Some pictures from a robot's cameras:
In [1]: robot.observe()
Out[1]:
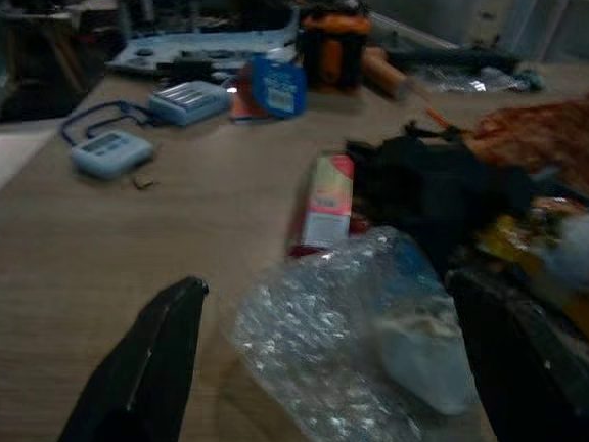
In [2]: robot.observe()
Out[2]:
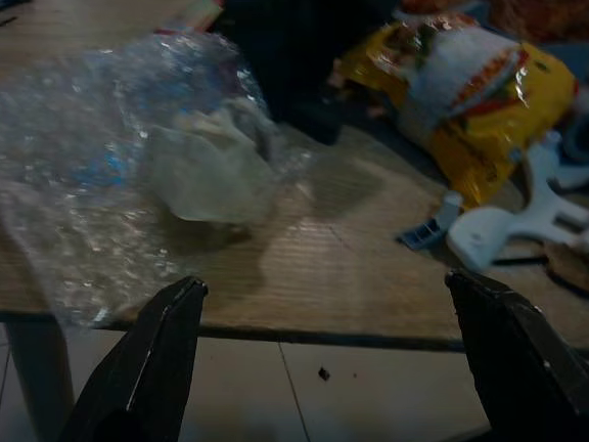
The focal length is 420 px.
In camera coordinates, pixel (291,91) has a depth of 23 centimeters.
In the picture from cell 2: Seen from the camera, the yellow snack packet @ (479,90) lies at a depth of 19 centimeters.
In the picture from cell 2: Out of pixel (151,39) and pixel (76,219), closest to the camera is pixel (76,219).
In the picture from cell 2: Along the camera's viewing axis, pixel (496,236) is 17 centimeters out.
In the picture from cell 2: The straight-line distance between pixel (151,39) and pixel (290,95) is 7 centimeters.
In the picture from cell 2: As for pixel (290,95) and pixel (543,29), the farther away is pixel (543,29).
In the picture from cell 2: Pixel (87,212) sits 16 centimeters from the camera.
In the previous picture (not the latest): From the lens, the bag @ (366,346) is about 21 centimeters away.
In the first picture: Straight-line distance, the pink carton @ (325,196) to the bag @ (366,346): 13 centimeters.
